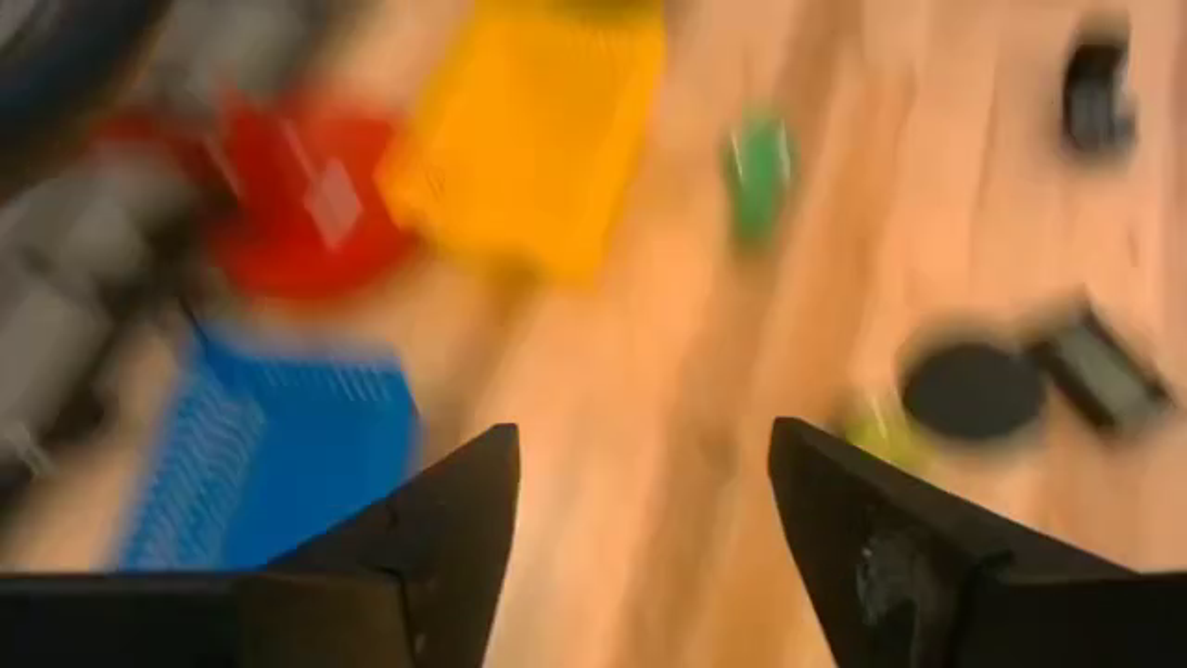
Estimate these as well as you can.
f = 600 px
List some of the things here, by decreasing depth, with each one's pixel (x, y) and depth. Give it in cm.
1. yellow-green object: [523, 147], 36.8 cm
2. green object: [761, 156], 34.8 cm
3. small black object: [1095, 123], 32.0 cm
4. blue plastic basket: [256, 457], 31.7 cm
5. small black object: [969, 390], 29.2 cm
6. yellow-green object: [885, 433], 28.9 cm
7. small black object: [1087, 362], 27.9 cm

